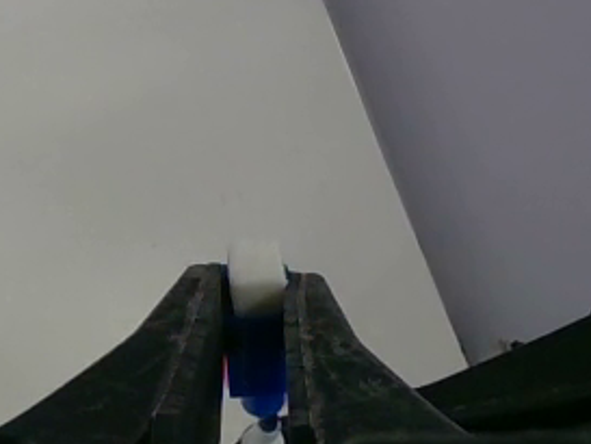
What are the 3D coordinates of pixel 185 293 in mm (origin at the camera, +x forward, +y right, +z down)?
(127, -17, 11)

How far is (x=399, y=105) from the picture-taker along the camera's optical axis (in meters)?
0.786

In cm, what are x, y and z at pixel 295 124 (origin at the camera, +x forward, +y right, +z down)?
(67.2, 0.0, -7.8)

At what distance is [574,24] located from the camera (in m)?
0.683

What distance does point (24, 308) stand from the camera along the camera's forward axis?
0.452 m

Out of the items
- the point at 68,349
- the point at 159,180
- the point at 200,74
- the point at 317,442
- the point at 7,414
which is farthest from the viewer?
the point at 200,74

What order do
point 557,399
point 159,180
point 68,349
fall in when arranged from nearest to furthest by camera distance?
point 557,399 < point 68,349 < point 159,180

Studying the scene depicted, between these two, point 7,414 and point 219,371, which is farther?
point 7,414

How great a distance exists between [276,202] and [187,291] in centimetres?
50.3

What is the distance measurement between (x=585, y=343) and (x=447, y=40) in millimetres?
587

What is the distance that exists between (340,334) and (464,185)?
2.242 ft

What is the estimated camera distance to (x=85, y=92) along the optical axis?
0.516 m

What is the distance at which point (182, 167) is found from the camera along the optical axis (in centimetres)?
56.6

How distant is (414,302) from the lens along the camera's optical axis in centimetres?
74.4

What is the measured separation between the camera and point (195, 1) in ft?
2.013

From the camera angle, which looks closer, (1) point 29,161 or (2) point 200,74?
(1) point 29,161

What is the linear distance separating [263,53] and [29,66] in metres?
0.219

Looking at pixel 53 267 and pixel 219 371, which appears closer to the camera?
pixel 219 371

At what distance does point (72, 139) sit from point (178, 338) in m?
0.416

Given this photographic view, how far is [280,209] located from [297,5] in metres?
0.190

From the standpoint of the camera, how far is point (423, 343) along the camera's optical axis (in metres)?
0.738

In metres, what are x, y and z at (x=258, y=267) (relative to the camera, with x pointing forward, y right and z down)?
(0.144, -0.006, 0.008)

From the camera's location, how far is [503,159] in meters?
0.749
